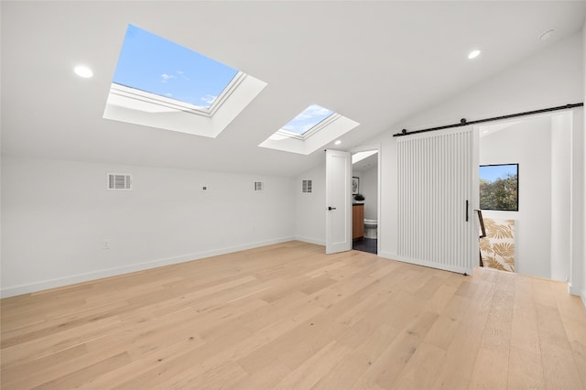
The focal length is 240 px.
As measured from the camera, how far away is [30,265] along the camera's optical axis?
2926 millimetres

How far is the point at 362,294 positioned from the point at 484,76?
3.47 metres

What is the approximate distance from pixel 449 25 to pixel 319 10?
53.8 inches

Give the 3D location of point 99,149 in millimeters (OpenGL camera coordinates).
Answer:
(-2522, 590, -3086)

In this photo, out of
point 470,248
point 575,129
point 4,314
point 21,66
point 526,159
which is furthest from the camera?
point 526,159

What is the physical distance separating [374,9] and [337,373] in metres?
2.80

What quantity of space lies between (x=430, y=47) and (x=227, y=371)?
11.5ft

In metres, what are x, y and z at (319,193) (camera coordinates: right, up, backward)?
(0.63, 0.03, -5.69)

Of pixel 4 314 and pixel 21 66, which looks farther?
pixel 4 314

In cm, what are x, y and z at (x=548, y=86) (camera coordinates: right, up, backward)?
(324, 138, -301)

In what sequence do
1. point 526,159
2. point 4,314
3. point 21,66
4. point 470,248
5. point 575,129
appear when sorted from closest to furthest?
1. point 21,66
2. point 4,314
3. point 575,129
4. point 470,248
5. point 526,159

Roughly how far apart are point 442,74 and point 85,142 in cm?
458

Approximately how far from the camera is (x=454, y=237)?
3688 millimetres

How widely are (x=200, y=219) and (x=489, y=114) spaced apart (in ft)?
16.2

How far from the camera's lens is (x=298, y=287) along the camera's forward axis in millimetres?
3072

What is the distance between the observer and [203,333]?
2.06 meters

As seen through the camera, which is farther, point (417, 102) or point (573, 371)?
point (417, 102)

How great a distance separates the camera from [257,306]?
2557mm

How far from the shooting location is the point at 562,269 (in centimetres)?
383

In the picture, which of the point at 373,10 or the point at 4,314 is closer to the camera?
the point at 373,10

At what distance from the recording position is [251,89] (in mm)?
2910

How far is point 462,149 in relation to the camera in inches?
142

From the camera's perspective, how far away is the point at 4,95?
207cm
